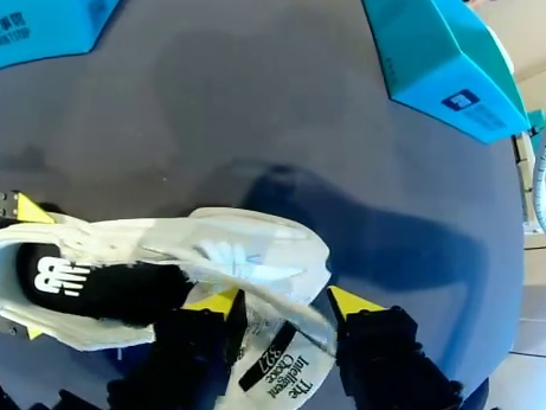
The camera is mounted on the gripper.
Which is more close to camera, pixel [281, 146] or pixel [301, 7]? Format: JSON
=> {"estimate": "pixel [281, 146]"}
Give me the depth of pixel [396, 133]. Use m. Format: JSON
=> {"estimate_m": 0.311}
depth check: pixel [475, 120] vs pixel [373, 241], which is farther
Format: JSON
=> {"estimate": "pixel [475, 120]"}
